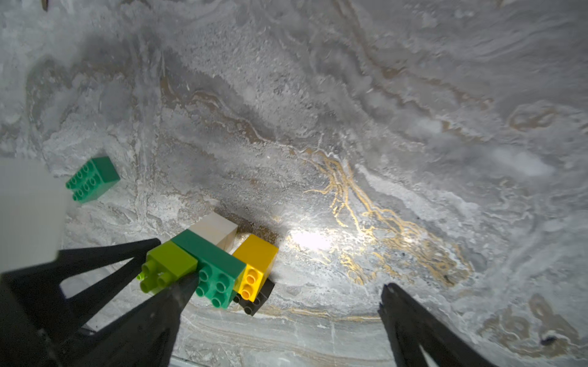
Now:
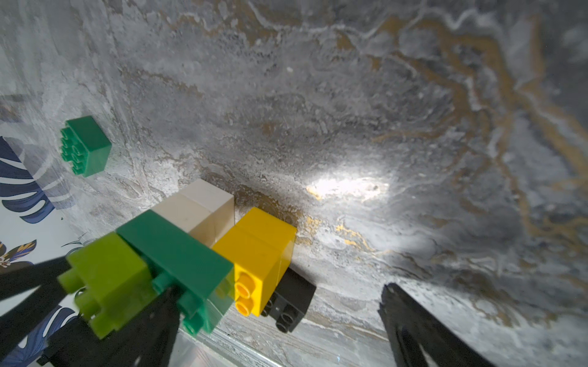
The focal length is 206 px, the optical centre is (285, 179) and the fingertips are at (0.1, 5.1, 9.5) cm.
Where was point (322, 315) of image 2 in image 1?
[275, 306]
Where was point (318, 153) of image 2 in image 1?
[278, 196]
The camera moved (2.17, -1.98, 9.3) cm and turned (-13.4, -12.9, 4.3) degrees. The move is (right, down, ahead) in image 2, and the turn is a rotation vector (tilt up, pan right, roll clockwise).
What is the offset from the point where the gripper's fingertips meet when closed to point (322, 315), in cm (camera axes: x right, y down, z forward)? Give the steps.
Same point in image 1: (275, 306)
Lens distortion: small
Corrected for the turn = (275, 306) rotated by (13.4, 12.9, -4.3) degrees = (328, 247)
Shift in y = 247 - 315 = -68 px
Pixels from centre = 247 - 179 = 68 px
Depth = (focal length * move down - pixels from centre * move ahead) / shift = (206 * (-1.98) - 68 * 9.3) / (-68) = (-407.88 - 632.4) / (-68) = -1040.28 / (-68) = 15.3 cm
Right of the camera: about 2.8 cm
Down from the camera: about 9.5 cm
From the fingertips = (right, down, depth) - fingertips = (2.8, 9.5, 15.3) - (0.1, 5.1, 9.5) = (2.7, 4.4, 5.8) cm
Between the fingers? no
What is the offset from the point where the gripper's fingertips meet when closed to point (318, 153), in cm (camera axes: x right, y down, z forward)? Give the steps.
Same point in image 1: (278, 196)
Lens distortion: small
Corrected for the turn = (278, 196) rotated by (13.4, 12.9, -4.3) degrees = (325, 146)
Shift in x = 325 - 318 = 7 px, too small to triangulate
Depth: about 9.6 cm
Right of the camera = (x - centre x) * depth / focal length = (318 - 285) * 9.6 / 206 = 1.5 cm
Down from the camera = (y - centre y) * depth / focal length = (153 - 179) * 9.6 / 206 = -1.2 cm
From the fingertips = (right, down, depth) - fingertips = (1.5, -1.2, 9.6) - (0.1, 5.1, 9.5) = (1.4, -6.3, 0.1) cm
Between the fingers? no
